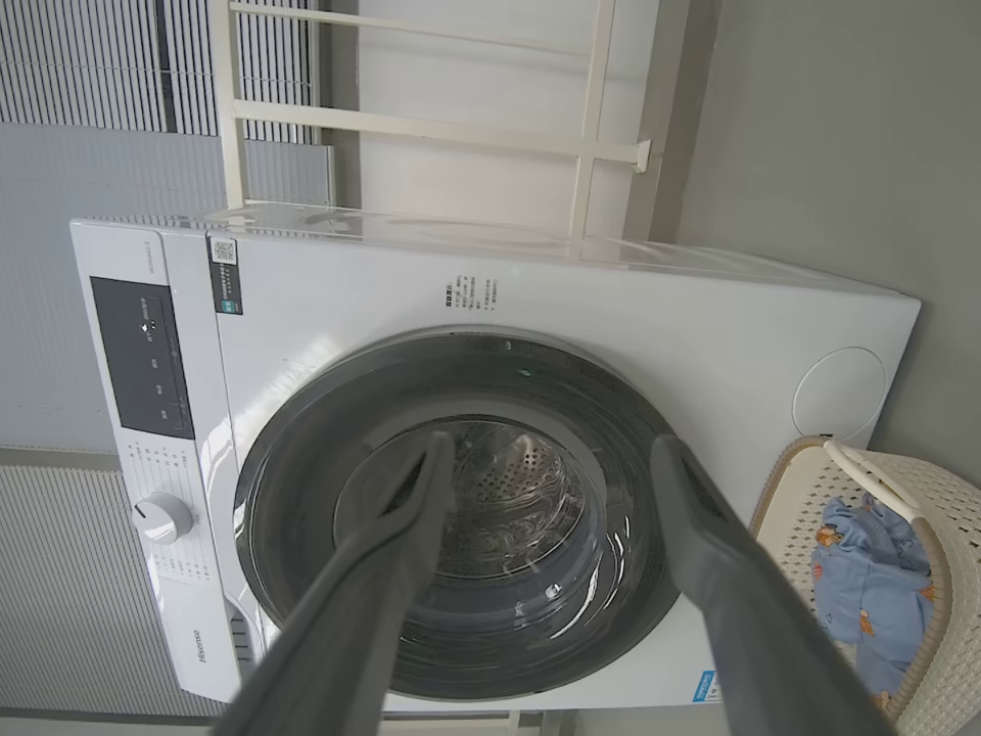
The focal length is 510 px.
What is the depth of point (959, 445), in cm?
45.4
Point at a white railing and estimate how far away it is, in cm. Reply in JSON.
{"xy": [581, 146], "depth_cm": 104.2}
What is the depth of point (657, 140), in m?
1.081
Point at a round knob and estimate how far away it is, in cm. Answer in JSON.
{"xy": [164, 519], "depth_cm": 48.9}
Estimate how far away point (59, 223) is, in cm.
103.6
